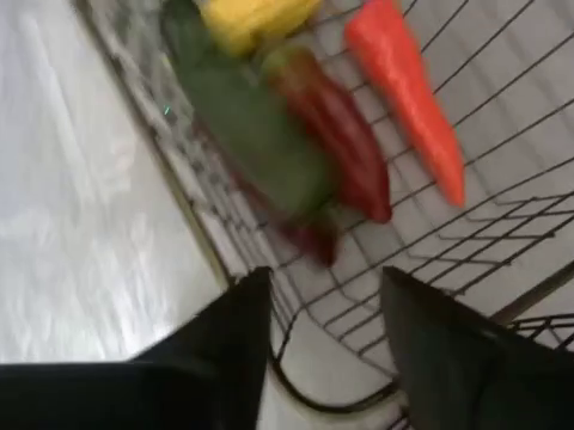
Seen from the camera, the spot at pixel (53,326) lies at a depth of 0.224 m.
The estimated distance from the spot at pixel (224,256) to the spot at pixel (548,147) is 0.246 m.
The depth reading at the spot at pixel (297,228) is 0.225 m.
